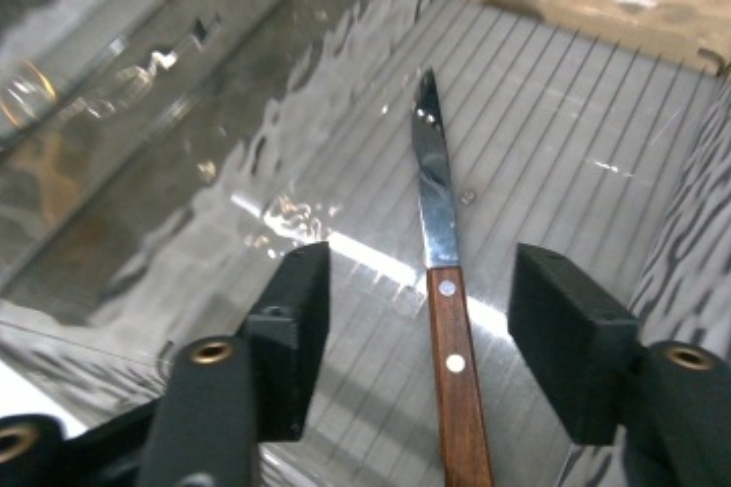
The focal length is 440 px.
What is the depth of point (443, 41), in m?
0.232
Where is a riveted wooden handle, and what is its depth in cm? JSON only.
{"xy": [466, 461], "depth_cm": 14.3}
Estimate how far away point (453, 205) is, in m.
0.188
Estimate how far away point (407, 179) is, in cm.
19.9
